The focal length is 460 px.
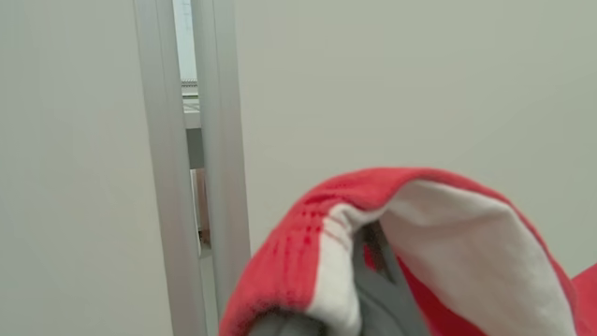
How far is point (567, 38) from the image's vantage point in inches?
23.91

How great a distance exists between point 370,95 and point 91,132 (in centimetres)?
27.3

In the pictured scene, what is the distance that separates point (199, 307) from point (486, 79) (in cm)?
42.2

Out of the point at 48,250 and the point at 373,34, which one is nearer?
the point at 48,250

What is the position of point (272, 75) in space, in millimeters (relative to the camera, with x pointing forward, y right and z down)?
(447, -24, -90)

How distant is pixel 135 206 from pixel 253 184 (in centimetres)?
10.9

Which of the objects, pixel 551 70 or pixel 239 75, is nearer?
pixel 239 75

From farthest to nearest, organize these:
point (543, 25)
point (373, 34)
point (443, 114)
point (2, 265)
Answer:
point (543, 25), point (443, 114), point (373, 34), point (2, 265)

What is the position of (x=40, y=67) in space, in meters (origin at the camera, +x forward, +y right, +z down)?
(0.372, -0.203, -0.079)

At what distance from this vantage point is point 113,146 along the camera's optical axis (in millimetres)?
398

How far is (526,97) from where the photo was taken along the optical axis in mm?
586

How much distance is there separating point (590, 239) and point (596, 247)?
0.94 inches

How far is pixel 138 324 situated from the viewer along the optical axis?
0.420m

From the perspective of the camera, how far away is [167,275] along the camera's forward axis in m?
0.426

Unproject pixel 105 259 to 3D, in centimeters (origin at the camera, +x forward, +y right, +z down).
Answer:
(40.3, -16.8, 8.0)

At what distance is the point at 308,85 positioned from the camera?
0.462 m

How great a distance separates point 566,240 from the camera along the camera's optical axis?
0.649m

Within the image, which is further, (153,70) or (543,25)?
(543,25)

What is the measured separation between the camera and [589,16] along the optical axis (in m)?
0.622

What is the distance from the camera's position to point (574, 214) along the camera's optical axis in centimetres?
65.1

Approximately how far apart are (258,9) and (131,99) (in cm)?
14.3

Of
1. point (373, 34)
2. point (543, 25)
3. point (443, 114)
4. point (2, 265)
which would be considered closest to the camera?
point (2, 265)

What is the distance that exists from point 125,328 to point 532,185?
52.8 centimetres
